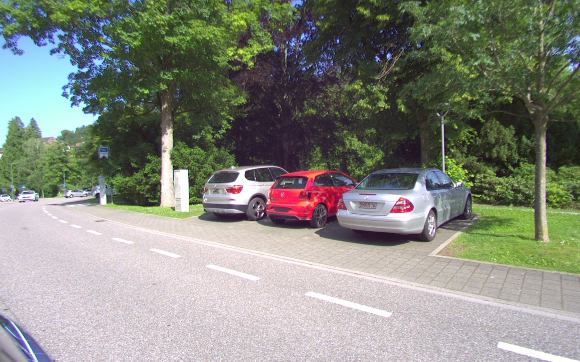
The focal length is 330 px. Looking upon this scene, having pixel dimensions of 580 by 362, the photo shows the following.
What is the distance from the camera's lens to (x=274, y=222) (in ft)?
30.6

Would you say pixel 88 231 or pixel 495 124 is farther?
pixel 495 124

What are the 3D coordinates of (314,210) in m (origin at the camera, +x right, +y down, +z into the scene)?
(0.59, 0.71, 8.34)

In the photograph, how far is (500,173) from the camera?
19327 mm

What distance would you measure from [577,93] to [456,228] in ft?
11.6

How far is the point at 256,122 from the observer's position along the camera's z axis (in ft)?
115

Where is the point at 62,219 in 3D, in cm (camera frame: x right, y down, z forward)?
(-928, 151, 1358)

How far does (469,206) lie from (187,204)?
9776mm

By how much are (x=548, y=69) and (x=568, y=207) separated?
1151cm

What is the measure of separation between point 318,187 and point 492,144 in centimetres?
1571

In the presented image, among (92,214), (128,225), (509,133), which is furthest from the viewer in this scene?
(509,133)

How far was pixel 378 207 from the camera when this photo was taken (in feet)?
21.4

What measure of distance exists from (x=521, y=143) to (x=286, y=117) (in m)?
20.8

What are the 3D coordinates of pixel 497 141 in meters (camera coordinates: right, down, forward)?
(10.90, -2.03, 17.58)

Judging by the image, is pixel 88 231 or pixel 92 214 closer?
pixel 88 231

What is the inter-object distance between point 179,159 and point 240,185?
9071 millimetres

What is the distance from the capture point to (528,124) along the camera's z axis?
17485 millimetres

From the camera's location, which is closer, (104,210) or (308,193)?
(308,193)

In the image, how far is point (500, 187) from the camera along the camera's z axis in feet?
51.2

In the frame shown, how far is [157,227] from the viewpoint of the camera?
406 inches

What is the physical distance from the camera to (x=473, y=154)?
61.1 feet

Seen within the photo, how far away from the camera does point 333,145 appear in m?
34.4

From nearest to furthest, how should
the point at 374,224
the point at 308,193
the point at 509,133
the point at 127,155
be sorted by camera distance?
the point at 374,224, the point at 308,193, the point at 509,133, the point at 127,155
